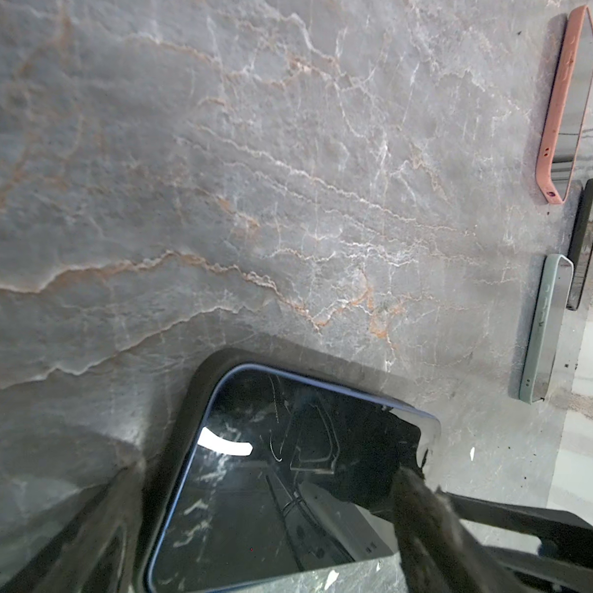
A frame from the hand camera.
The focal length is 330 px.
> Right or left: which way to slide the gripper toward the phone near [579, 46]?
Pretty sure it's right.
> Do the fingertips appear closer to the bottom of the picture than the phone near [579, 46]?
Yes.
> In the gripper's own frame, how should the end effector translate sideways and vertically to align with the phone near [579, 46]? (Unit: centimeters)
Move the gripper 28.1 centimeters right and 13.9 centimeters up.
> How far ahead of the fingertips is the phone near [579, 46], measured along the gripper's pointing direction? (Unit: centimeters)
Around 28.4 centimeters forward.
